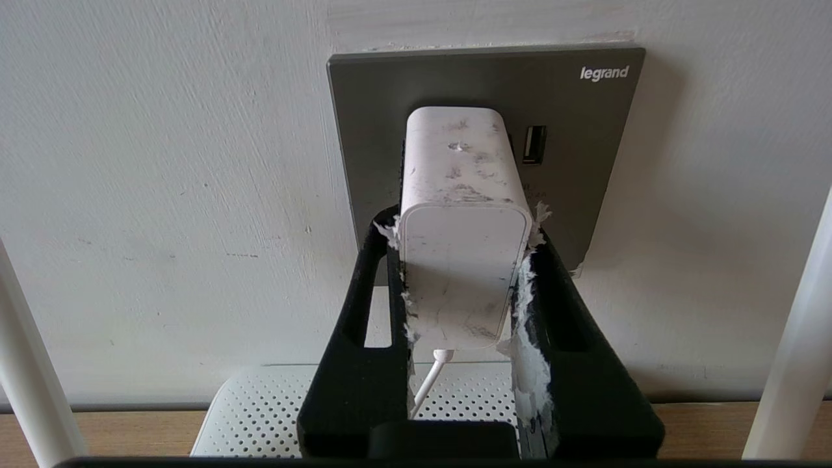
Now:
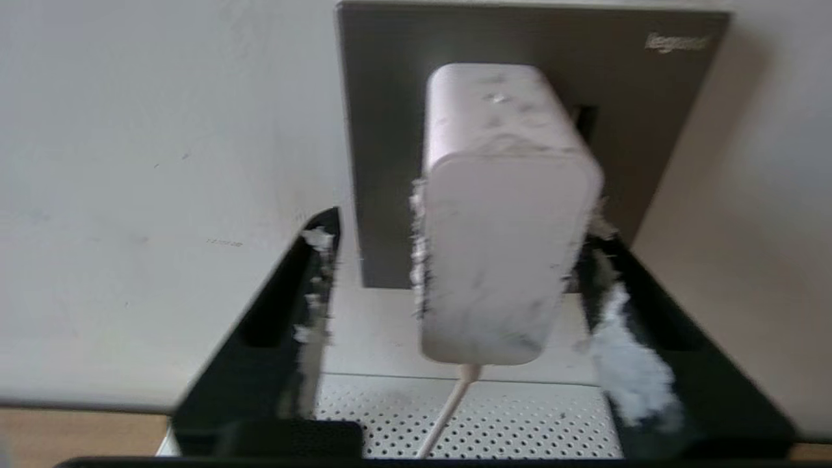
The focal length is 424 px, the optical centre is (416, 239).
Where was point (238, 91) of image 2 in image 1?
[249, 131]
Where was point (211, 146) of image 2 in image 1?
[229, 176]
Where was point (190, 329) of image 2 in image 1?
[215, 332]
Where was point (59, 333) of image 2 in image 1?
[101, 343]
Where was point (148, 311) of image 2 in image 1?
[178, 318]
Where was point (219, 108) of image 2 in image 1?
[234, 145]
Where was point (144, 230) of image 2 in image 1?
[174, 249]
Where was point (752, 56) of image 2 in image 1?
[671, 77]
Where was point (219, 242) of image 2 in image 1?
[238, 255]
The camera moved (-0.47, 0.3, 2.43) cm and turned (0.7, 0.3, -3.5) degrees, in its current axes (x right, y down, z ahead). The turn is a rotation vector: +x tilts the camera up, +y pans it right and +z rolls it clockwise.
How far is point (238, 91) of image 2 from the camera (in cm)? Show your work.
Same point in image 1: (249, 131)
Lens distortion: small
Corrected for the turn = (249, 131) rotated by (-0.7, -0.3, 3.5) degrees = (254, 126)
Parallax in y = 126 - 91 = 35 px
Pixels from centre = 126 - 239 = -113 px
Depth = (focal length * move down - pixels from centre * move ahead) / parallax = (424 * 0.3 - (-113) * 2.43) / 35 = (127.2 - (-274.59)) / 35 = 401.79 / 35 = 11.5 cm
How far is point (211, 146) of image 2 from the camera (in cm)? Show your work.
Same point in image 1: (229, 176)
Lens distortion: small
Corrected for the turn = (229, 176) rotated by (-0.7, -0.3, 3.5) degrees = (231, 170)
Parallax in y = 170 - 146 = 24 px
Pixels from centre = 170 - 239 = -69 px
Depth = (focal length * move down - pixels from centre * move ahead) / parallax = (424 * 0.3 - (-69) * 2.43) / 24 = (127.2 - (-167.67)) / 24 = 294.87 / 24 = 12.3 cm
